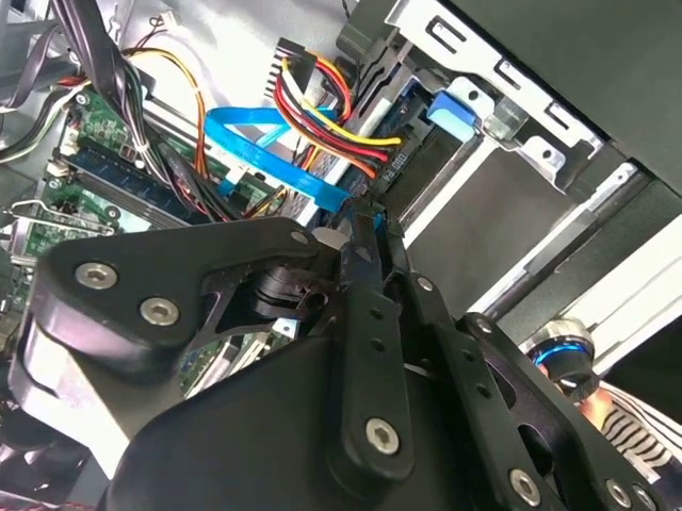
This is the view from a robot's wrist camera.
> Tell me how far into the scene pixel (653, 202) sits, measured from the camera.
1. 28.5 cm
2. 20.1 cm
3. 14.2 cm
3
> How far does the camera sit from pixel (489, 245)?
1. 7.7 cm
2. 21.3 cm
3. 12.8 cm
2
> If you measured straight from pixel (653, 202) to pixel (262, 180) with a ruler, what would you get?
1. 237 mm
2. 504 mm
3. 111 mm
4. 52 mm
1
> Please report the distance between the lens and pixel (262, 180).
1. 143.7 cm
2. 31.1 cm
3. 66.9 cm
2
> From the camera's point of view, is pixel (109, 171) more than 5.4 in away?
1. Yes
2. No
1
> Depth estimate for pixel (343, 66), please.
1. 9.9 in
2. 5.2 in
1
